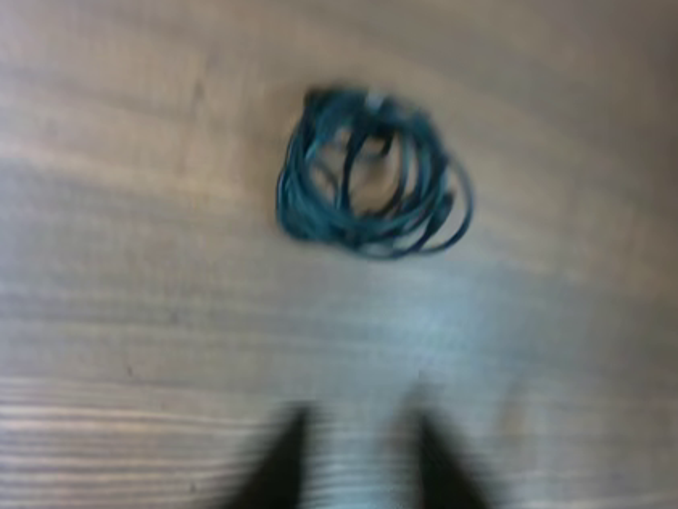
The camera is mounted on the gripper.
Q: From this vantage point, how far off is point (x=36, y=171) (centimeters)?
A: About 30.1 cm from the camera.
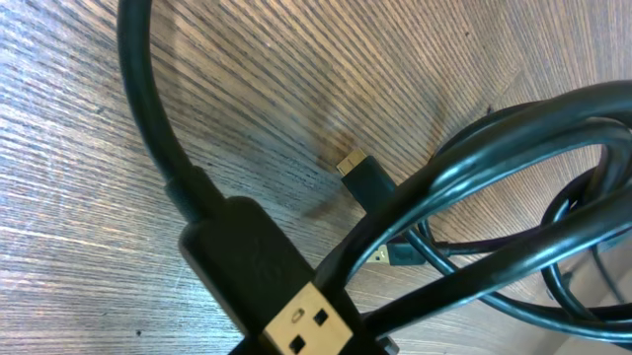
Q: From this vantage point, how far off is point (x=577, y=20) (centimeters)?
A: About 16.9 cm from the camera.
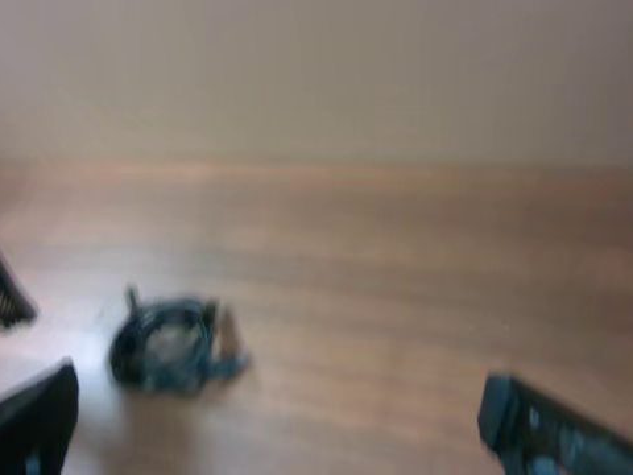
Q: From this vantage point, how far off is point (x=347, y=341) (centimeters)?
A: About 48.1 cm from the camera.
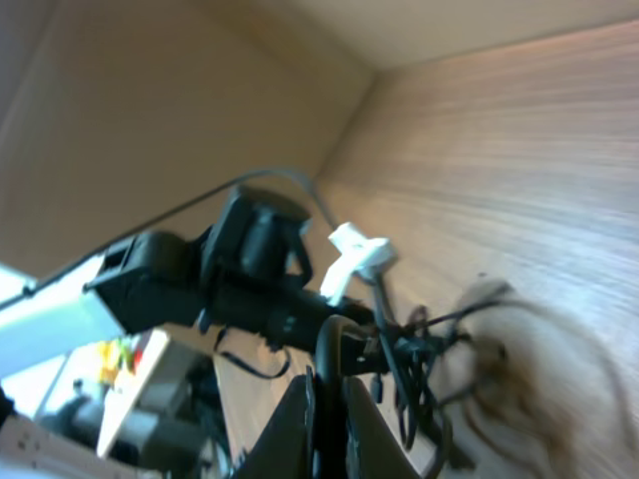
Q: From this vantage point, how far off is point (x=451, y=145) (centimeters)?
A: About 61.2 cm from the camera.
